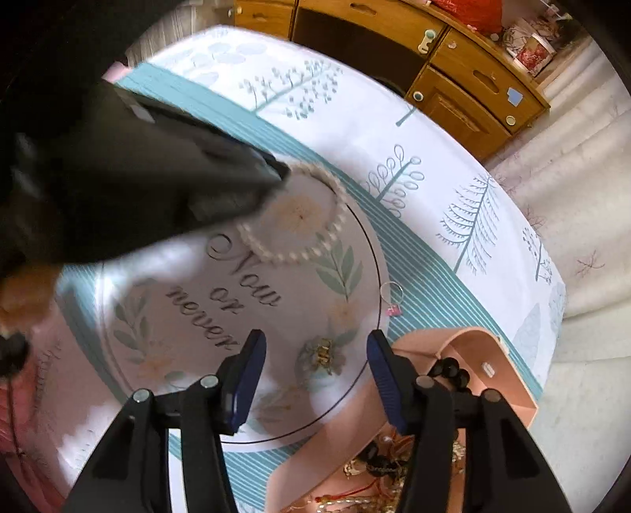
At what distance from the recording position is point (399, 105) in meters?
0.203

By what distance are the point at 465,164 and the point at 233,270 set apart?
242mm

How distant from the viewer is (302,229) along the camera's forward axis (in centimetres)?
15.4

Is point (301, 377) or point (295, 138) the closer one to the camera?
point (301, 377)

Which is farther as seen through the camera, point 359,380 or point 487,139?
point 487,139

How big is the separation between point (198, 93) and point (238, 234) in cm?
16.7

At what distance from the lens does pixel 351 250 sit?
0.514 ft

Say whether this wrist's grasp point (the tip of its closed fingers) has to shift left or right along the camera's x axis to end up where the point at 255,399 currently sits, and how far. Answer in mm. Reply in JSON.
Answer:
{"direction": "left", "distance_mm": 38}

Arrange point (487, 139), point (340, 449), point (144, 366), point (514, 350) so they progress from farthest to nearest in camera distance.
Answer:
1. point (487, 139)
2. point (514, 350)
3. point (144, 366)
4. point (340, 449)

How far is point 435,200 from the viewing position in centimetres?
18.0

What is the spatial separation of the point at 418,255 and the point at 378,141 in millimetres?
104

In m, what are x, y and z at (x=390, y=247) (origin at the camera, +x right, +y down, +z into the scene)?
(0.052, -0.017, 0.163)

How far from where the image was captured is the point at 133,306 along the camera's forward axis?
12.5 cm

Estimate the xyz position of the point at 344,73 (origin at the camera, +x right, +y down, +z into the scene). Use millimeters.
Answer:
(31, -222, 202)

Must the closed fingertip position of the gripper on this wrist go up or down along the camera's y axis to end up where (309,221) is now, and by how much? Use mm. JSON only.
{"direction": "up", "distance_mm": 69}

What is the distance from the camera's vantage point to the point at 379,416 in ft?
0.325

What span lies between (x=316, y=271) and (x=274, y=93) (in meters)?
0.173

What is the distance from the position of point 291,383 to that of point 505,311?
0.198 meters

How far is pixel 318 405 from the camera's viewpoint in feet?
0.436

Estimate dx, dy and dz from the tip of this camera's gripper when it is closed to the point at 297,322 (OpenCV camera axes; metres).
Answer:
(-0.012, -0.006, 0.012)

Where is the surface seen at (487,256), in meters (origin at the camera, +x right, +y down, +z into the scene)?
(0.155, -0.014, 0.179)

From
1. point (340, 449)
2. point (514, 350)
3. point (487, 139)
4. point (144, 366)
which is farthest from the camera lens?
point (487, 139)

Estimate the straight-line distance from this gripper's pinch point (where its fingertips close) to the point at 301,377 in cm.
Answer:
3.0

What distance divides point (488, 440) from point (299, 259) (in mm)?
135

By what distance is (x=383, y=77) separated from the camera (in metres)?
0.811

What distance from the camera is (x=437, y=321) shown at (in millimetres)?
157
